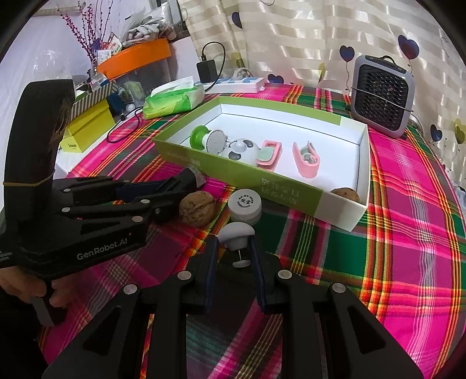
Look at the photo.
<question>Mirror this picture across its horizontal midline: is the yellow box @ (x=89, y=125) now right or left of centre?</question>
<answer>Left.</answer>
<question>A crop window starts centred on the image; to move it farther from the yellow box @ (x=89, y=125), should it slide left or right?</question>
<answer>Right.</answer>
